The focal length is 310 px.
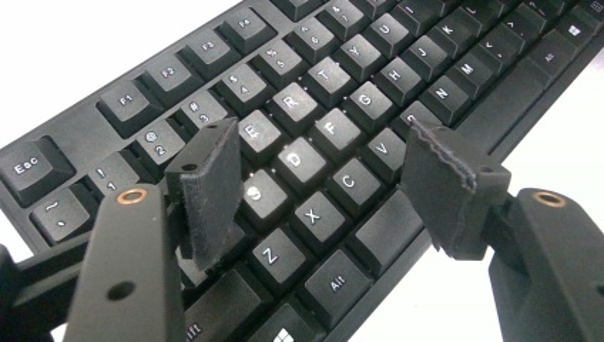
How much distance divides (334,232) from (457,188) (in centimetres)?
5.0

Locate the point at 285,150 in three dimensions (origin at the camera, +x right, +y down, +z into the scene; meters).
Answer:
(-0.006, -0.008, 0.113)

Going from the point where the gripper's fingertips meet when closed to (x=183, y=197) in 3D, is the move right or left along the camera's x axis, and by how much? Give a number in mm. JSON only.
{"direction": "left", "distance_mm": 32}

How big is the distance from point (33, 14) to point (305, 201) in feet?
0.52

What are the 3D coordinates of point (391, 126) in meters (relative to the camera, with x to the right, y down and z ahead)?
(0.035, -0.018, 0.121)

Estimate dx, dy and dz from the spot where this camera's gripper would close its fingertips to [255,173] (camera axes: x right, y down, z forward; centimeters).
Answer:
(-2.1, 0.5, 0.1)

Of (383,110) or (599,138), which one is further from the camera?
(599,138)

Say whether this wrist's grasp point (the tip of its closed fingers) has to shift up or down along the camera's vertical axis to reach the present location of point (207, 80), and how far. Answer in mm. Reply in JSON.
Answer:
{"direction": "up", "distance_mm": 31}

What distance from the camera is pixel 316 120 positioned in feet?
0.40

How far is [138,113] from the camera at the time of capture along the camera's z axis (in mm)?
112

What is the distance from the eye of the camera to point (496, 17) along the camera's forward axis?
0.479ft

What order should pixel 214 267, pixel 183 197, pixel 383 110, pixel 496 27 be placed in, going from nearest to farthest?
pixel 183 197 → pixel 214 267 → pixel 383 110 → pixel 496 27

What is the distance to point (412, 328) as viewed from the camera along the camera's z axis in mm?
115

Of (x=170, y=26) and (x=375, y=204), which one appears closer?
(x=375, y=204)

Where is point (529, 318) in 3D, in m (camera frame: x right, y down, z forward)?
(0.036, 0.023, 0.049)

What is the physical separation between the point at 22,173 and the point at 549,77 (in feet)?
0.69

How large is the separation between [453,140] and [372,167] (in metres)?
0.05

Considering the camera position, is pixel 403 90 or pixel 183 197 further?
pixel 403 90

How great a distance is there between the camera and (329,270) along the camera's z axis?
0.10 metres

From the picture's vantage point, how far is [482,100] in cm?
13.1

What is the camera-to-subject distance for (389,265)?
0.11 m

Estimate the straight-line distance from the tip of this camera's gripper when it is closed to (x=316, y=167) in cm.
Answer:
0.5

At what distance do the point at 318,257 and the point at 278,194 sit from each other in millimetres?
25

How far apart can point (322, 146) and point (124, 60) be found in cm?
10.3

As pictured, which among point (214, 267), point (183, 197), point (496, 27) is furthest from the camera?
point (496, 27)

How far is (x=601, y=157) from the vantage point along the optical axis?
147 millimetres

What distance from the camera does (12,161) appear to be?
0.10 metres
